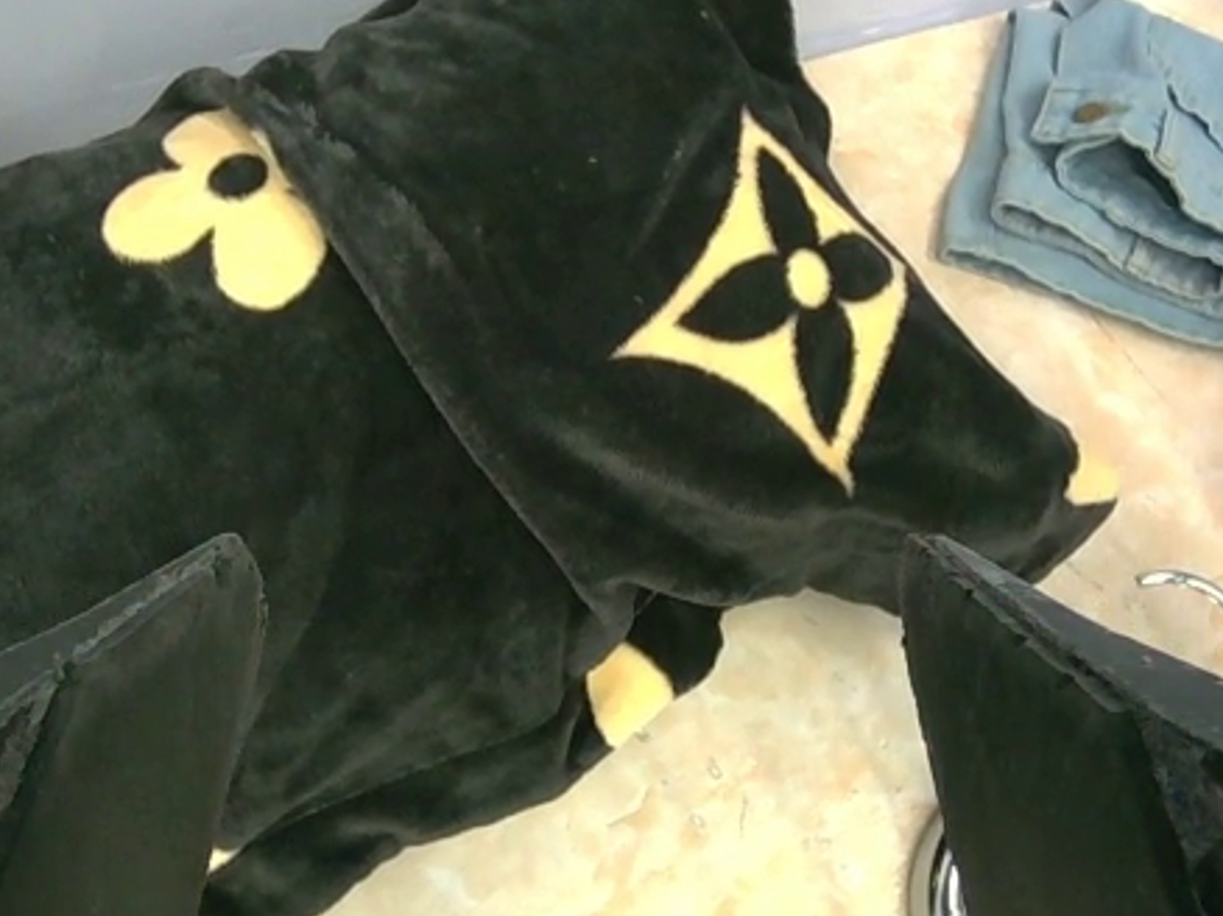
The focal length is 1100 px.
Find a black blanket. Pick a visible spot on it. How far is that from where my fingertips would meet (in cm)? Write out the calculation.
Where the fingertips would meet: at (582, 567), depth ≈ 14.9 cm
Black blanket: at (490, 305), depth ≈ 38.0 cm
Forward = object depth - fingertip depth = 38.0 - 14.9 = 23.1 cm
Right of the fingertips ≈ -3.1 cm
Down from the fingertips ≈ -6.1 cm
Distance = sqrt(forward^2 + right^2 + down^2) = sqrt(23.1^2 + (-3.1)^2 + (-6.1)^2) = 24.1 cm
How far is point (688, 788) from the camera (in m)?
0.517
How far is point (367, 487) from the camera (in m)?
0.365
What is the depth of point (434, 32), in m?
0.457
